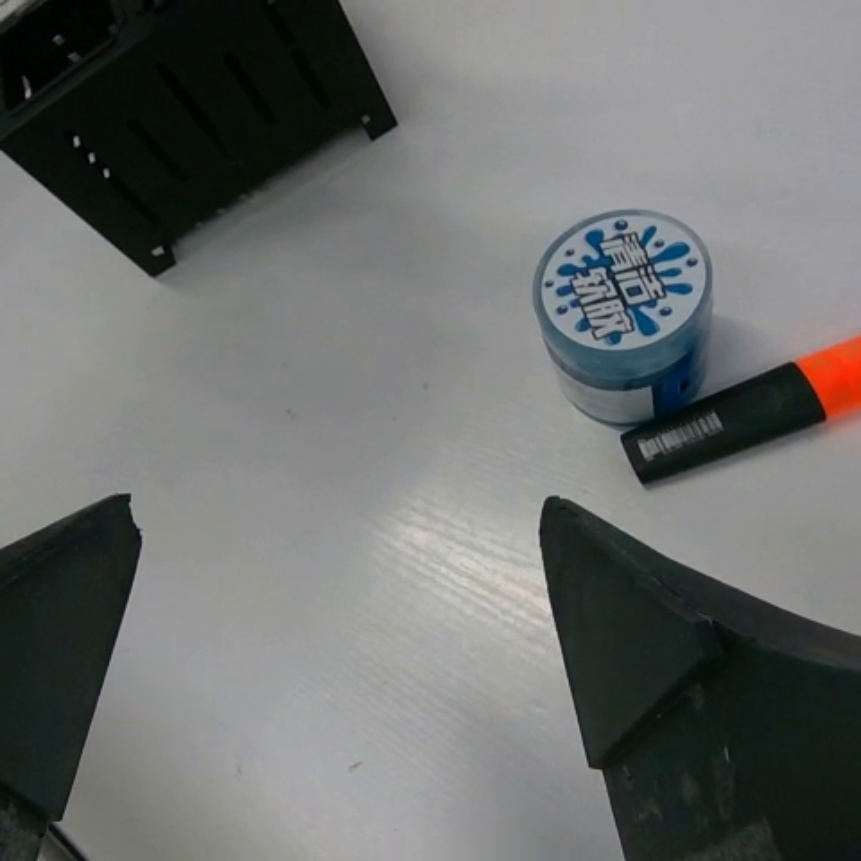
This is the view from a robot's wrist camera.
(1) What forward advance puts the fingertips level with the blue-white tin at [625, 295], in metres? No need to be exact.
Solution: Approximately 0.12 metres.
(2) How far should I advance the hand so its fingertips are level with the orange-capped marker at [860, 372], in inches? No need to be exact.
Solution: Roughly 4 inches ahead of the tips.
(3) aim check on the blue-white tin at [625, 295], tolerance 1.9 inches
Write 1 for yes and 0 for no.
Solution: 0
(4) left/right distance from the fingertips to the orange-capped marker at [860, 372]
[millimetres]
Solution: 194 millimetres right, approximately.
